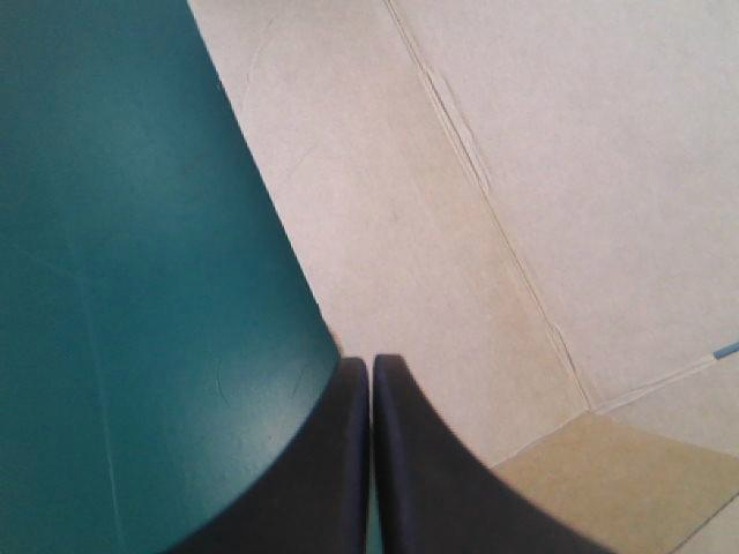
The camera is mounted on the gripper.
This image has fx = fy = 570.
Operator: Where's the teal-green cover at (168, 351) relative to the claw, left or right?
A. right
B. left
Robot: B. left
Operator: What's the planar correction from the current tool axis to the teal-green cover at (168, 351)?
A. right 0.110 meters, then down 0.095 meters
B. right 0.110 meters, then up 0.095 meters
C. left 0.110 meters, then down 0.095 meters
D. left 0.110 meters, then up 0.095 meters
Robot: C. left 0.110 meters, then down 0.095 meters
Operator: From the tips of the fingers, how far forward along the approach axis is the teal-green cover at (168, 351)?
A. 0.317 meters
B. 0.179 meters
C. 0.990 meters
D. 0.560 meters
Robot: B. 0.179 meters
